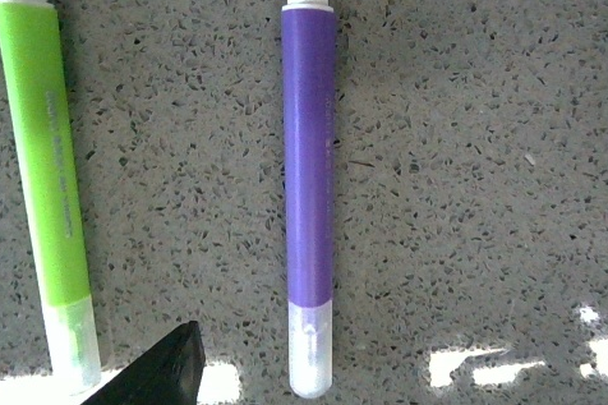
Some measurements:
**Question:** For the green marker seen at (24,13) to have a smaller x coordinate than the purple pen seen at (308,18), which way must the x-axis increase across the image: left or right? Format: JSON
**Answer:** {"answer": "right"}

**Question:** To touch the purple pen seen at (308,18) and then the green marker seen at (24,13), should the gripper travel to the right or left? Format: JSON
**Answer:** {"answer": "left"}

